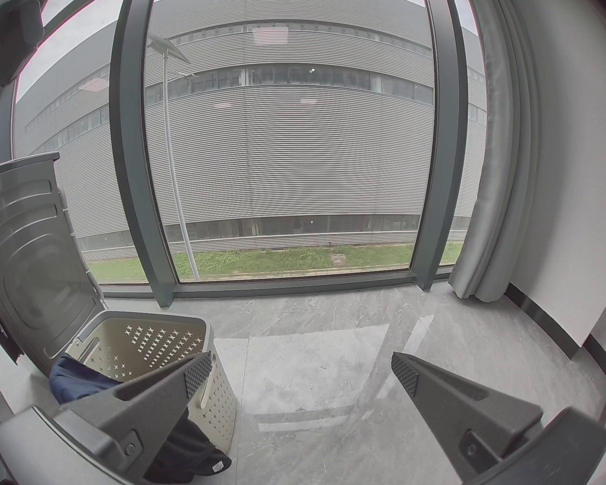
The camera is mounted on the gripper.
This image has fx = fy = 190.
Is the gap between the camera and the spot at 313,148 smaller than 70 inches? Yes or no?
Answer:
yes
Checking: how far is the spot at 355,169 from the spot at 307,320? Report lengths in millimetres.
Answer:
approximately 742 millimetres
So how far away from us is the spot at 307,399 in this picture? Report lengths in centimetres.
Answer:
approximately 50.8 centimetres
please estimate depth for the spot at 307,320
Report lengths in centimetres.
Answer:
approximately 84.7 centimetres
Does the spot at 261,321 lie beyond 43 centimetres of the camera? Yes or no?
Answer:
yes
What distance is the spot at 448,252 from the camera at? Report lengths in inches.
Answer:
approximately 42.6 inches
